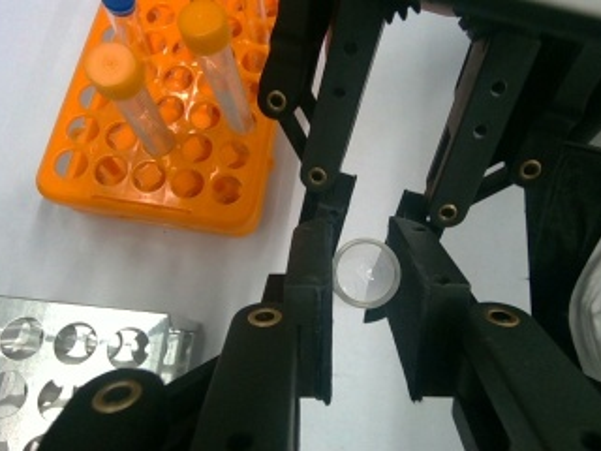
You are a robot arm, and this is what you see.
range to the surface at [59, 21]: 0.320 metres
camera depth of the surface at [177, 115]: 0.252 metres
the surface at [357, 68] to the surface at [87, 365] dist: 0.170 metres
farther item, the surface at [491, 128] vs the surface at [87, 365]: the surface at [87, 365]
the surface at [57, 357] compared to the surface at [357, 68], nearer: the surface at [357, 68]
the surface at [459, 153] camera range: 0.101 metres
